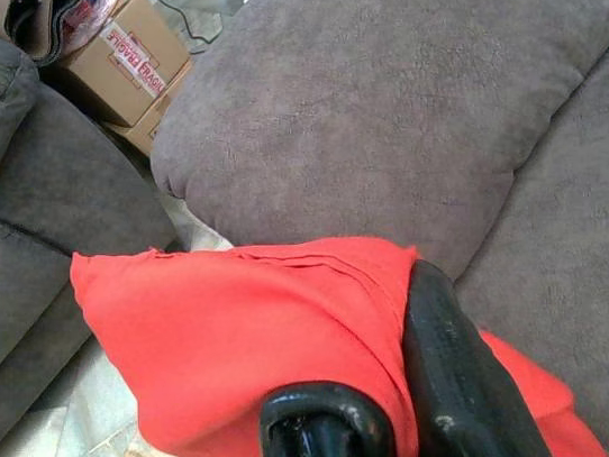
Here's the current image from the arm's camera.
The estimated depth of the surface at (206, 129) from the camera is 33 cm.
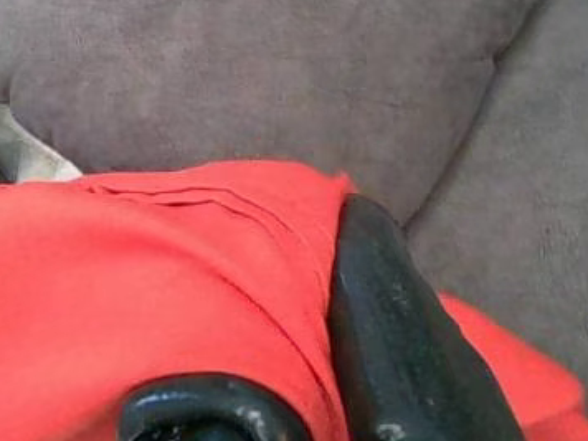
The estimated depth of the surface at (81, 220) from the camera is 8 cm.
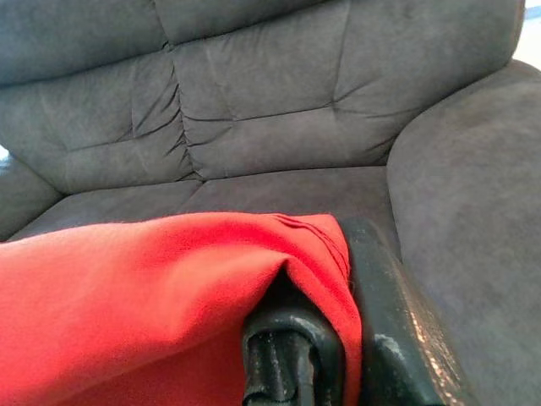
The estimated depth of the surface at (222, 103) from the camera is 76 cm.
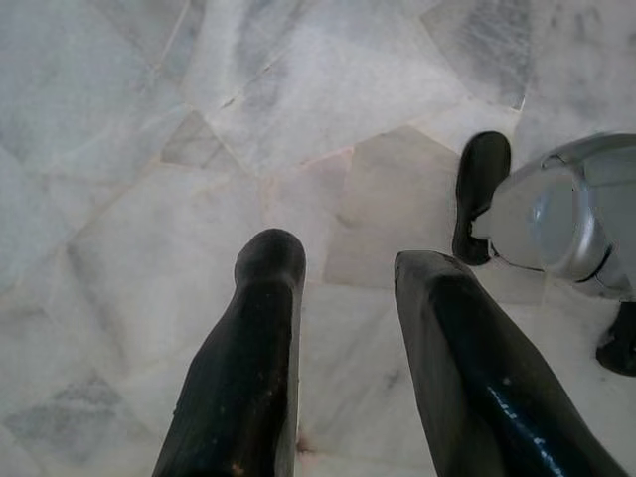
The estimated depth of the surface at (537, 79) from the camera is 56 cm.
